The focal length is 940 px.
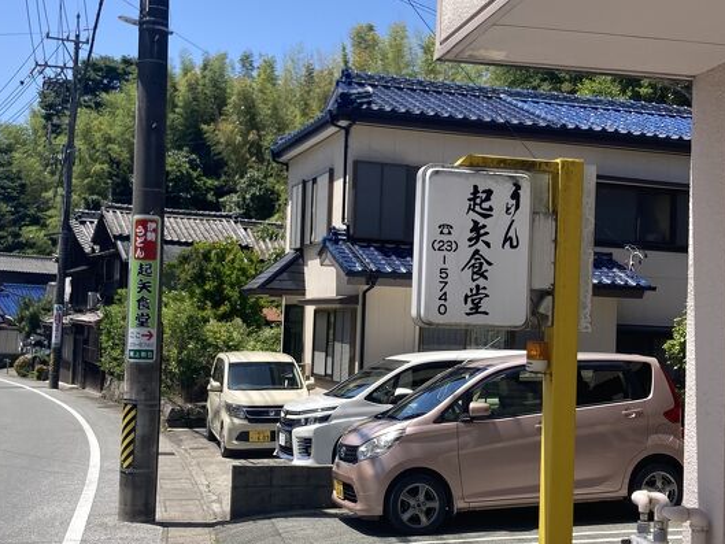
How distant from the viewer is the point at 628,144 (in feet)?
61.3

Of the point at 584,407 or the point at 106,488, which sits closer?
the point at 584,407

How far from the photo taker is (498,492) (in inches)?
383

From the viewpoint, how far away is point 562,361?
4041 mm

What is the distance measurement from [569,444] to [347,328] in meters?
14.2

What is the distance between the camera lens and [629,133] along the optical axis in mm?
18450

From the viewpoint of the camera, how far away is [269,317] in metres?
29.0

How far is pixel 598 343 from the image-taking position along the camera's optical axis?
1799cm

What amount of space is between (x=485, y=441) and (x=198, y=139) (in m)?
45.9

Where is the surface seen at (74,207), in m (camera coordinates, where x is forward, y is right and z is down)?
(52.85, -16.23, -3.63)

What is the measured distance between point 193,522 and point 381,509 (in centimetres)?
265

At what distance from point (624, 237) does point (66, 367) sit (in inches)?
1202

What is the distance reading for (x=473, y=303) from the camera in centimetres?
405

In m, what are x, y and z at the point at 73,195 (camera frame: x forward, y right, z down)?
(52.92, -16.33, -4.33)

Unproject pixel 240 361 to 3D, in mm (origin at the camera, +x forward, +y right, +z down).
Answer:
(17699, -2301, 1680)

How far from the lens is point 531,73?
3145 cm

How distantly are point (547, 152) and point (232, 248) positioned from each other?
1120 cm

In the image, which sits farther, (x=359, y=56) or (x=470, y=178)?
(x=359, y=56)

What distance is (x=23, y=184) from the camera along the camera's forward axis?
200 ft

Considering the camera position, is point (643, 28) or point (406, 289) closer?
point (643, 28)

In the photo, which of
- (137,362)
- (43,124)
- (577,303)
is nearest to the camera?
(577,303)

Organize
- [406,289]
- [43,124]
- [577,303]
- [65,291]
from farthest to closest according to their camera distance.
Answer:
[43,124] → [65,291] → [406,289] → [577,303]

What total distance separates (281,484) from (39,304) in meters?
44.6
